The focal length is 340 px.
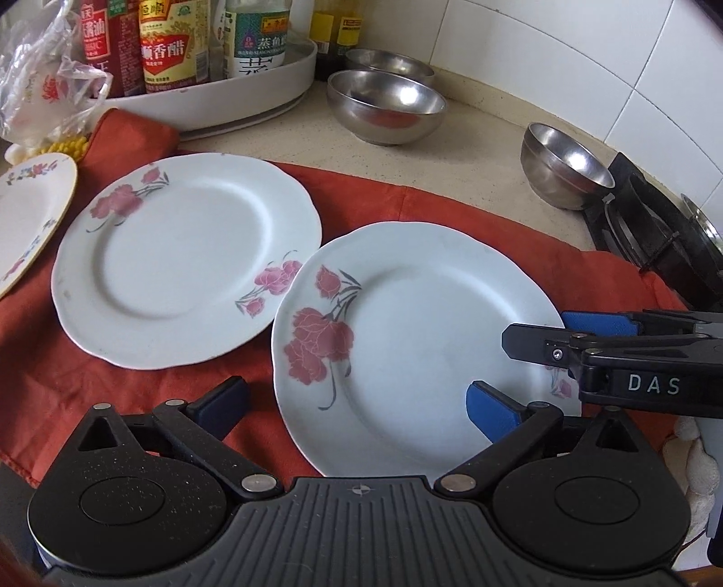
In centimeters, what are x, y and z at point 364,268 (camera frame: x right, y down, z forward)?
(0.2, -2.0, 18.5)

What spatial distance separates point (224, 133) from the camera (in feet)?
0.902

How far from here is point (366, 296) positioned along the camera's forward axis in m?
0.181

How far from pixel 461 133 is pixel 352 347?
0.328 m

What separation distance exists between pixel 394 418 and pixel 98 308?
166mm

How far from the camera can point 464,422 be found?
0.156 meters

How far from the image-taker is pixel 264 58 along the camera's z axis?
23.6 centimetres

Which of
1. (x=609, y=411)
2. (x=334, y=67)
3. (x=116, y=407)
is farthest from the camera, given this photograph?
(x=334, y=67)

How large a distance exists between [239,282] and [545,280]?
0.213 m

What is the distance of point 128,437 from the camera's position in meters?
0.066

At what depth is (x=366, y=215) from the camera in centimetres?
23.2

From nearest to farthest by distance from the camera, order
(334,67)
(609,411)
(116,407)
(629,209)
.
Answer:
(609,411) → (116,407) → (629,209) → (334,67)

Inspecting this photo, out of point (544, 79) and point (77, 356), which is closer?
point (77, 356)

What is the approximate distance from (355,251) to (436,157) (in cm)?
18.7

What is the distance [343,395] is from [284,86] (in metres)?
0.294

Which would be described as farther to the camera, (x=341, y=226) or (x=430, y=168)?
(x=430, y=168)

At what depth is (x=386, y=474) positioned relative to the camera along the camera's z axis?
0.418ft

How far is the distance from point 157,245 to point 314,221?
0.331 ft

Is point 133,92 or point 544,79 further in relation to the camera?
point 544,79

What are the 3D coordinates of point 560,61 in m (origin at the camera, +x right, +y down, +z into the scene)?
(0.303, -0.368, 0.341)

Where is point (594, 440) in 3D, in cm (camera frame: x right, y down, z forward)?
(6.0, 3.4, 6.6)

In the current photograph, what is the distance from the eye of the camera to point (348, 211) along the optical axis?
0.761 ft

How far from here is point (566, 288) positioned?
0.233m
